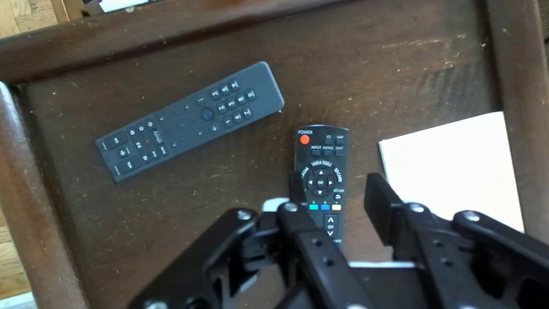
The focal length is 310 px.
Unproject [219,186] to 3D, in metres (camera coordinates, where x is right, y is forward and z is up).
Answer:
(-0.056, 0.306, -0.030)

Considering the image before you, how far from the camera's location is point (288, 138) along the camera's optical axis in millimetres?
305

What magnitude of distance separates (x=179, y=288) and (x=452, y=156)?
0.308 meters

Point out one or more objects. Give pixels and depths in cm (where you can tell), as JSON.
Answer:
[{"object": "whitish-yellow button", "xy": [336, 207], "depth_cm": 29.0}, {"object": "green button", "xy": [313, 207]}]

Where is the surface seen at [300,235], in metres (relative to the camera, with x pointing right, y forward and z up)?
(0.007, 0.100, -0.025)

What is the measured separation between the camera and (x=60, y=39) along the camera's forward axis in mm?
271

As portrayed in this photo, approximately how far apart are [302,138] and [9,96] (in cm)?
26.5

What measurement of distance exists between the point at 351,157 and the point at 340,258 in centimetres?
23.0

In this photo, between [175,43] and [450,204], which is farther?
[450,204]

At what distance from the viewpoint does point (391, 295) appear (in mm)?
84

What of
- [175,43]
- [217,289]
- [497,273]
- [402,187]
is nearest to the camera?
[217,289]

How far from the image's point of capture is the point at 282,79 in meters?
0.300

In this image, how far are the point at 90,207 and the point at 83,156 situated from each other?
4.9 centimetres

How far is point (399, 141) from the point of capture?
31.1 centimetres

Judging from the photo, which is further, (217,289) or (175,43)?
(175,43)

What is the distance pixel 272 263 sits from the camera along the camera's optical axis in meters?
0.122

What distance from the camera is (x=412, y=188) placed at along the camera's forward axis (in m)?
0.316

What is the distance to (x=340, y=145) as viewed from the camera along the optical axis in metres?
0.284
